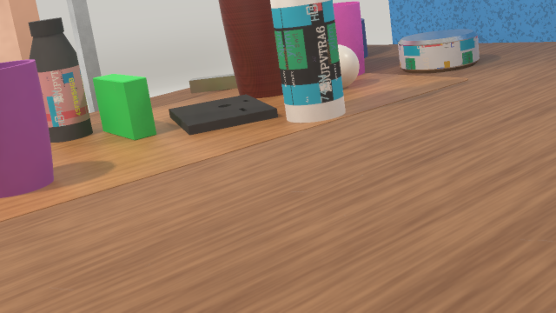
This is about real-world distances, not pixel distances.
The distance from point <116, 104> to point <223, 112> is 0.10 m.
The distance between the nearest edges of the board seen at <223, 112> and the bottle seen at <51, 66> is 0.08 m.
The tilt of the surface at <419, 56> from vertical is 0°.
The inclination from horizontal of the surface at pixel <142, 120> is 90°.
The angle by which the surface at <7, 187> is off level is 82°.
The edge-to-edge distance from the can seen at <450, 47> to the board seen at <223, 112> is 0.18 m.
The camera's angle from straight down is 76°.
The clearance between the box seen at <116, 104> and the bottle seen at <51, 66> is 0.01 m.
